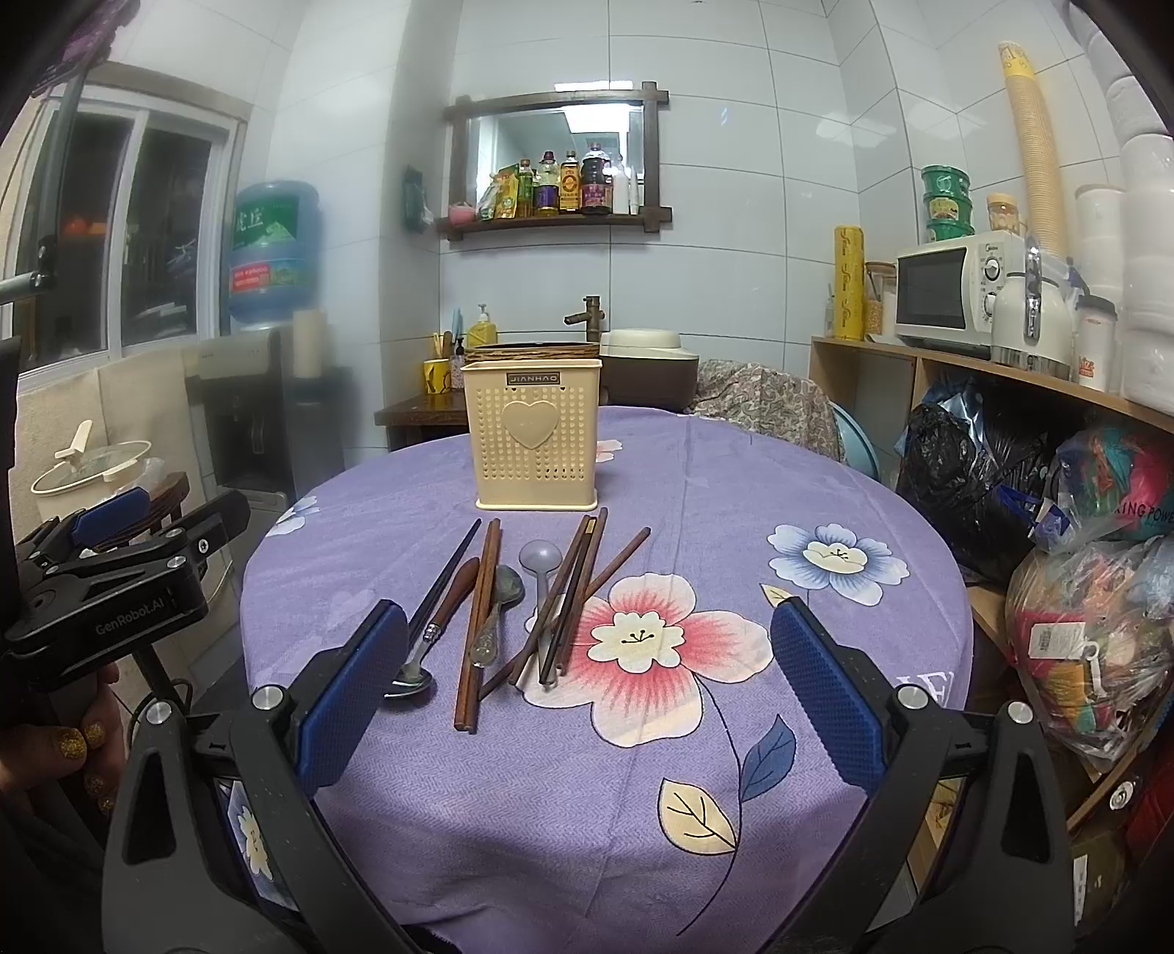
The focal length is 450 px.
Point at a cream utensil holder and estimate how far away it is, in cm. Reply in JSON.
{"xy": [532, 412], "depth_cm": 45.0}
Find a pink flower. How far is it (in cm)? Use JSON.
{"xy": [642, 647], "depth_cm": 27.8}
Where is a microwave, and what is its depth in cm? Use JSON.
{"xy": [947, 282], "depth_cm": 70.7}
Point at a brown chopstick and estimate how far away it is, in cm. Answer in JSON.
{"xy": [483, 588], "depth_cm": 32.8}
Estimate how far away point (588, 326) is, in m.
1.356
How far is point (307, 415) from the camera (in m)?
0.973
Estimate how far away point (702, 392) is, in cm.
110.4
